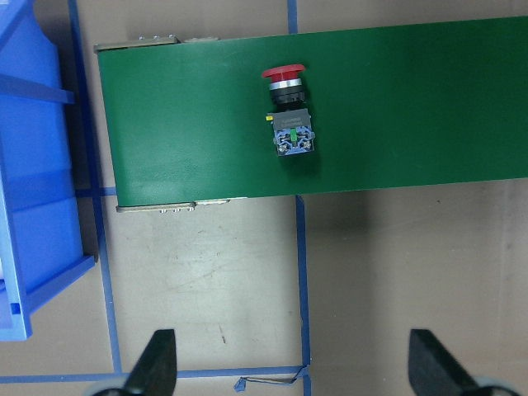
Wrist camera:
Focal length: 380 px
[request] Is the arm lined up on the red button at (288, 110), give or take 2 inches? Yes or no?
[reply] no
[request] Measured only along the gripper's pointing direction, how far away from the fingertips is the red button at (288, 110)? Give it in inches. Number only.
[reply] 8.3
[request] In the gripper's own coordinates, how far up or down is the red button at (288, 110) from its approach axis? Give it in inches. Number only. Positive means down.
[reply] -4.6
